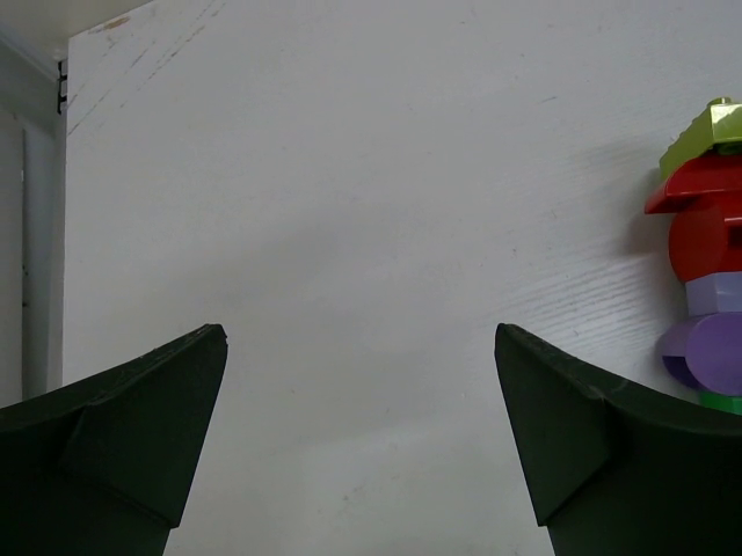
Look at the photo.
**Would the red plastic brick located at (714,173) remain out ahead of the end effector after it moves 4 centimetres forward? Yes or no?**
Yes

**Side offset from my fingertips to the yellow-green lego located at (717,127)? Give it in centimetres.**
About 16.4 centimetres to the right.

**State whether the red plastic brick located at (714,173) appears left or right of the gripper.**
right

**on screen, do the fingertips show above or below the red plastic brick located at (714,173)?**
In the image, the fingertips are below the red plastic brick located at (714,173).

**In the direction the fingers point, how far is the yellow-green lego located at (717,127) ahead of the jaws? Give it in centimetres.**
About 10.4 centimetres, forward only.

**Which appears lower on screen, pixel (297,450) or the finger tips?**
In the camera image, pixel (297,450) appears lower than the finger tips.

